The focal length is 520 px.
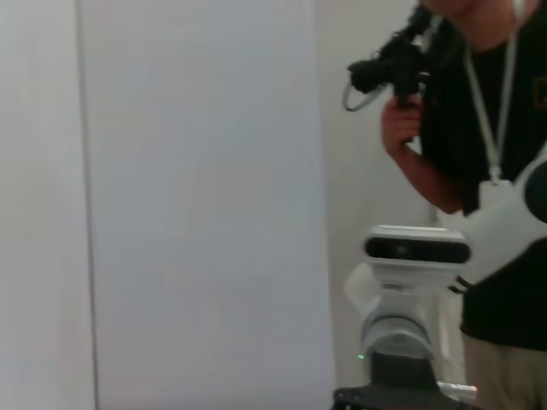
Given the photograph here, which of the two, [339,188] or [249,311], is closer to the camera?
[249,311]

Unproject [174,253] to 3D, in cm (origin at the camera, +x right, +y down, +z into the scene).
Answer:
(-15.4, 7.6, 86.4)

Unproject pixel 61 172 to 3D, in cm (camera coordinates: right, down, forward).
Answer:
(-31.5, -5.2, 80.0)

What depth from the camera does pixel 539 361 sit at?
3.189 feet

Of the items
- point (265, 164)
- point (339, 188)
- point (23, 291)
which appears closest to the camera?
point (23, 291)

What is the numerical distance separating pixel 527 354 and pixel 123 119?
84.5cm

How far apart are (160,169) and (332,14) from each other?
1215mm

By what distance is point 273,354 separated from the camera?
33.67 inches

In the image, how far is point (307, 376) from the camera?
0.853 metres

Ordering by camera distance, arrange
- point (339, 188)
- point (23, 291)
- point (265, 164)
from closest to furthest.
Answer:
point (23, 291)
point (265, 164)
point (339, 188)

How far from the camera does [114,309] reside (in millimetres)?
863

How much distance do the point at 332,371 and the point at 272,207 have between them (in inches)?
11.29

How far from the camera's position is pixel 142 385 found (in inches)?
33.79

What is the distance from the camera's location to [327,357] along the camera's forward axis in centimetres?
85.5

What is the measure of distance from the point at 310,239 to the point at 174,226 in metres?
0.227

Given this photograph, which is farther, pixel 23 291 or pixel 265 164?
pixel 265 164

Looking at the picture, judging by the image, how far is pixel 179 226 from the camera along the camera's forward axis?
0.865 m

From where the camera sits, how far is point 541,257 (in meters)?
0.958

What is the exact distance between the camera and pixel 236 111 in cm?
87.0

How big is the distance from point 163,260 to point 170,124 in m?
0.228

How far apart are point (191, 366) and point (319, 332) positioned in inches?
8.49

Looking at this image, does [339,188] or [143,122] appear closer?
[143,122]

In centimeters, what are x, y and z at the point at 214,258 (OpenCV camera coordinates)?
(-8.8, 8.5, 86.2)
